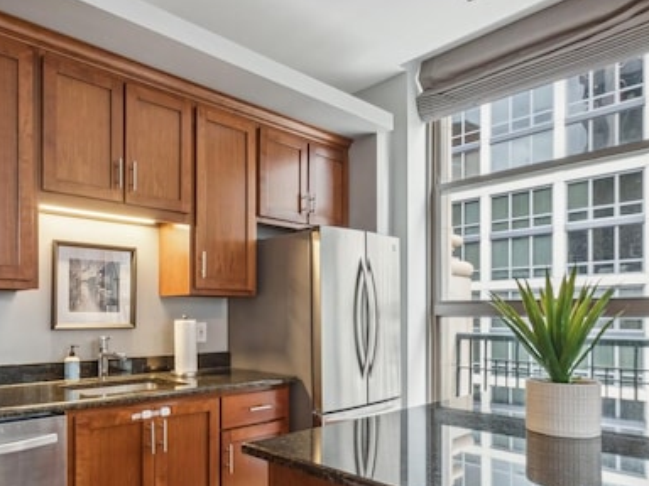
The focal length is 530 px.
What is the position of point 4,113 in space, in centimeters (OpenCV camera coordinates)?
(-136, -55, 216)

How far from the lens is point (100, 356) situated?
2637 millimetres

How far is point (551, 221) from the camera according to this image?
3335 mm

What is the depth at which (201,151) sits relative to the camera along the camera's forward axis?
2917 mm

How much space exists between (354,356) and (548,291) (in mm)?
1819

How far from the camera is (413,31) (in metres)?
3.16

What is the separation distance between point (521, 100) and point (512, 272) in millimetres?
1055

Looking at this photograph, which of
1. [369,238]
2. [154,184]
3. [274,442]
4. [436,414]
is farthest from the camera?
[369,238]

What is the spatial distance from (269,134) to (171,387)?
1.69 meters

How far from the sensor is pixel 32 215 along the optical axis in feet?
7.29

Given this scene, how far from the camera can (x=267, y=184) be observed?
3.29 meters

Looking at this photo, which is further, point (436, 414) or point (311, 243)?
point (311, 243)

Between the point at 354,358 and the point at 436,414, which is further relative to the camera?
the point at 354,358

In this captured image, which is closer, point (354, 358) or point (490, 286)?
point (354, 358)

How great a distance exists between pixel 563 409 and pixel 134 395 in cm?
162

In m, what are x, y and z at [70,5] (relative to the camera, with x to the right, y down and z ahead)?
(-1.03, -0.95, 2.12)

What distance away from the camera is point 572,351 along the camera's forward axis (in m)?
1.32

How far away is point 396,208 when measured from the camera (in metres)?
3.70

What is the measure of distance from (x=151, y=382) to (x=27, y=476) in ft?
2.91

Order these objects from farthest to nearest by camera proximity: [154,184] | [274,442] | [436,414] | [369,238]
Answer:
[369,238]
[154,184]
[436,414]
[274,442]

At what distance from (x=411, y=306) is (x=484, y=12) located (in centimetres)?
173

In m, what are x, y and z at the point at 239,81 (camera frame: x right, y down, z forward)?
(-0.47, -0.85, 2.88)

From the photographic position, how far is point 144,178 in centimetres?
264
